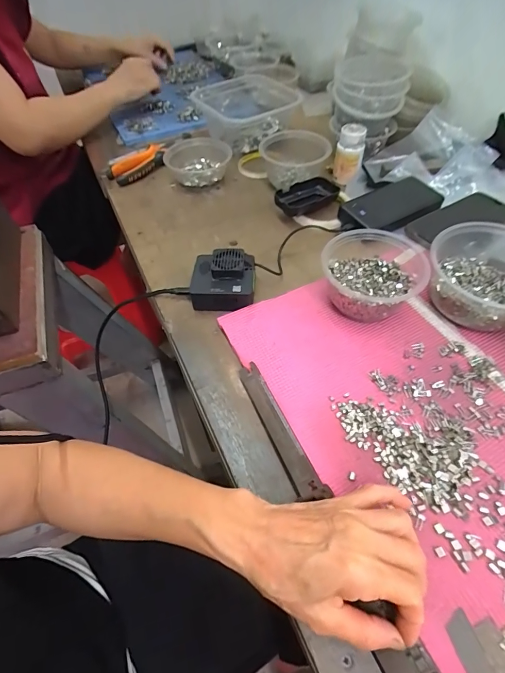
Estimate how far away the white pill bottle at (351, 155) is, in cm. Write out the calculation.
Endpoints: (354, 123), (342, 187)
Actual size ≈ 10.9 cm
Apparent size = sqrt((354 - 342)^2 + (187 - 123)^2) = 65 px
Focal length ≈ 360 px
Distance from the camera = focal length * actual size / apparent size = 360 * 10.9 / 65 = 60.4 cm
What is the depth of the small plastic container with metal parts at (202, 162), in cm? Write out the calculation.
Endpoints: (162, 159), (231, 159)
Actual size ≈ 12.3 cm
Apparent size = 231 - 162 = 69 px
Distance from the camera = focal length * actual size / apparent size = 360 * 12.3 / 69 = 64.2 cm
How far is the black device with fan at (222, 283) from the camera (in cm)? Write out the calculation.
Endpoints: (191, 279), (255, 279)
Actual size ≈ 8.3 cm
Apparent size = 255 - 191 = 64 px
Distance from the camera = focal length * actual size / apparent size = 360 * 8.3 / 64 = 46.7 cm
